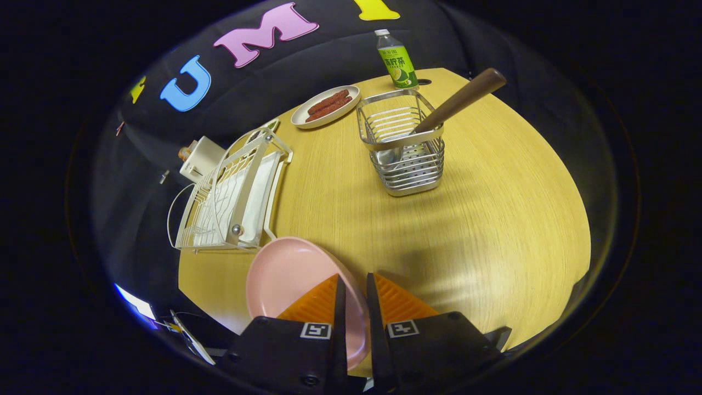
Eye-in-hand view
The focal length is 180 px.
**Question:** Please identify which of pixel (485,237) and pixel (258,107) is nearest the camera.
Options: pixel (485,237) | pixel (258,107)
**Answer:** pixel (485,237)

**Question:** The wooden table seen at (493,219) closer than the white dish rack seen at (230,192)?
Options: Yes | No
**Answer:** Yes

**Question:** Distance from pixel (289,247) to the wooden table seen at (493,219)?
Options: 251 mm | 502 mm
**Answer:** 251 mm

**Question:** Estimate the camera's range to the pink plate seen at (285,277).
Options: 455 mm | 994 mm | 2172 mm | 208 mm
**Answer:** 208 mm

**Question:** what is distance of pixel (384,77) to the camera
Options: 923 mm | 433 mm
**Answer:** 433 mm

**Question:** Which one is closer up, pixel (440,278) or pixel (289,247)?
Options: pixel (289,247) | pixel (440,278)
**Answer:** pixel (440,278)

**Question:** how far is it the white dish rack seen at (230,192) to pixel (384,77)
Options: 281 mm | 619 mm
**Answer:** 619 mm

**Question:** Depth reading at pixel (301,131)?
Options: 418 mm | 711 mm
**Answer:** 418 mm

